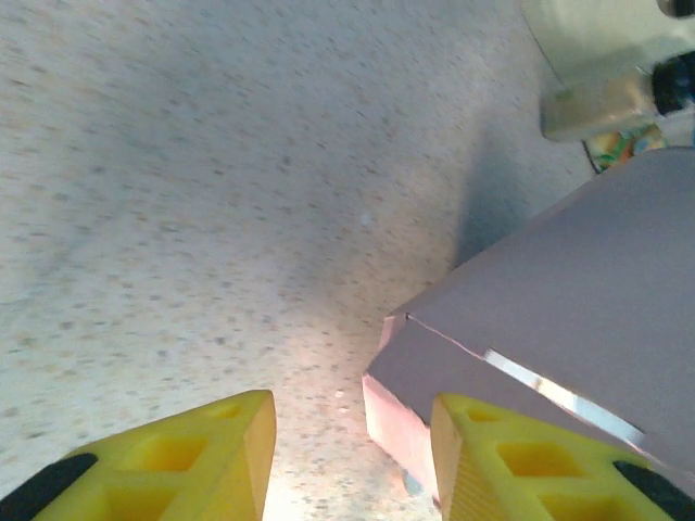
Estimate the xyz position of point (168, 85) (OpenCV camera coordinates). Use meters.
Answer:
(-0.086, -0.084, 0.203)

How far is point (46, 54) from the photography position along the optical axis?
17.4cm

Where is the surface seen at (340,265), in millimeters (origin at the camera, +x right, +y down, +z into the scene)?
(-4, 3, 260)

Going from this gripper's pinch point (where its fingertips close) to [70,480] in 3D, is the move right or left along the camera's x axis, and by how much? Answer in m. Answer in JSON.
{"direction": "left", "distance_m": 0.039}

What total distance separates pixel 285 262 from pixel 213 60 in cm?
11.2

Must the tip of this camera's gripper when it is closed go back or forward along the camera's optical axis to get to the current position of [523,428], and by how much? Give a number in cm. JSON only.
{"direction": "back", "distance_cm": 2.1}

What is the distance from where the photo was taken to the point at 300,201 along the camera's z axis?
0.244 meters

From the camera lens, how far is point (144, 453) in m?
0.067

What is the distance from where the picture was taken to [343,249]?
26.2cm

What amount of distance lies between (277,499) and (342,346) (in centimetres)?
9.0

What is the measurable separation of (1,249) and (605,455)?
204 mm

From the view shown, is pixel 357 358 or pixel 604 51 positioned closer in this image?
pixel 357 358

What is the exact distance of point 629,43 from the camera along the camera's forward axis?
371 mm

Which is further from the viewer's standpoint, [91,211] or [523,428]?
[91,211]

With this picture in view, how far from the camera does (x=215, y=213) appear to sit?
0.214 meters

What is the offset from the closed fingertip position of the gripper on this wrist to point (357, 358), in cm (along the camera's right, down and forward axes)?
(0.5, 2.8, 17.2)

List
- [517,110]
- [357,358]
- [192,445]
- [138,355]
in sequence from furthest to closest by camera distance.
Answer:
[517,110], [357,358], [138,355], [192,445]

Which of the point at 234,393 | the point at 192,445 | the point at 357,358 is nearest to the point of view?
the point at 192,445

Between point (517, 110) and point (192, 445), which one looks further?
point (517, 110)

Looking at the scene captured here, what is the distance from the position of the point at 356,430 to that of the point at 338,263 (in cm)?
10.5

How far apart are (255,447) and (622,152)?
0.511 m

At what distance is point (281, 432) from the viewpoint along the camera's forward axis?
23.2 centimetres

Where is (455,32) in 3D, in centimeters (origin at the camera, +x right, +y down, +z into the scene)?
(8.6, -18.2, 33.4)

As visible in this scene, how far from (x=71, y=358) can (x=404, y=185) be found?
217mm

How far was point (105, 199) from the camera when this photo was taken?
185 mm

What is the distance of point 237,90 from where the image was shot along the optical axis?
0.223 meters

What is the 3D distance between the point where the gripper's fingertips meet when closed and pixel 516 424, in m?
0.035
